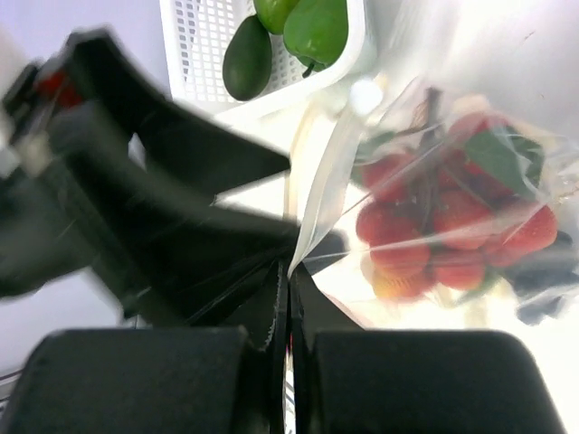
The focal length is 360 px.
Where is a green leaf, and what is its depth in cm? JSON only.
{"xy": [489, 149], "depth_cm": 27.8}
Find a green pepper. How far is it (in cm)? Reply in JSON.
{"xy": [317, 24], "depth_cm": 32.8}
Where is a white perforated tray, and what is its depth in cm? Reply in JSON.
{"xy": [200, 27], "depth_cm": 45.2}
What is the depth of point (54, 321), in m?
0.668
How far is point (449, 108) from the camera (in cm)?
31.6
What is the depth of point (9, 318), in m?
0.604
